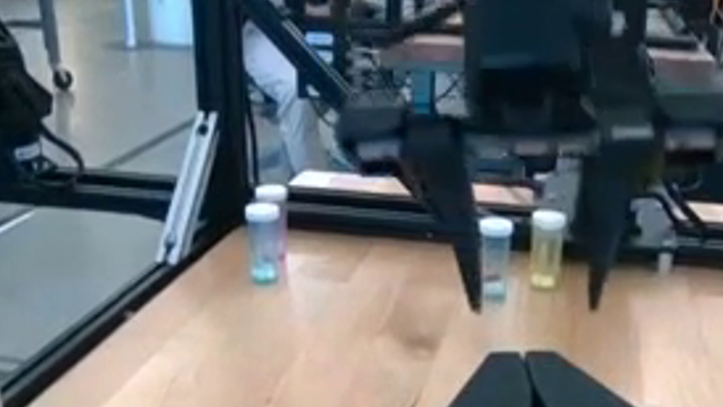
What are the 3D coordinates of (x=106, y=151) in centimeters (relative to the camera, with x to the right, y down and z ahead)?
(-95.5, -19.0, 341.2)

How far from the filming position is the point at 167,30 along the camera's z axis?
4932 millimetres

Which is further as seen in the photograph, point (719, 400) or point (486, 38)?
point (719, 400)

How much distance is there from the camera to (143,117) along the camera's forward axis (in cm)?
388.4

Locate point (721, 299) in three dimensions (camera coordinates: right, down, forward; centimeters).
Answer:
(29.5, 7.9, 67.6)

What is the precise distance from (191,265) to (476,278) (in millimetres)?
414

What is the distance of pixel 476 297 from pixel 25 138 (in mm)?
651

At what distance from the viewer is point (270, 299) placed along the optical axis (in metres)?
0.69

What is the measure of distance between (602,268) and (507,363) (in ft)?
0.98

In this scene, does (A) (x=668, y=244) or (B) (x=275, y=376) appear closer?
(B) (x=275, y=376)

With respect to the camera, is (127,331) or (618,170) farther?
(127,331)

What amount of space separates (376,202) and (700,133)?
1.626 feet

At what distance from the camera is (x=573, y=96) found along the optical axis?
1.237 ft

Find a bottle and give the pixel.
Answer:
(497, 252)

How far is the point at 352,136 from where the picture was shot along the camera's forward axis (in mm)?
404

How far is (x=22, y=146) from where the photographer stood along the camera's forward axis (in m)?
0.91

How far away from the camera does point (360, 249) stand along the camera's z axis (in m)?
0.78

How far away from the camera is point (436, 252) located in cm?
77.6
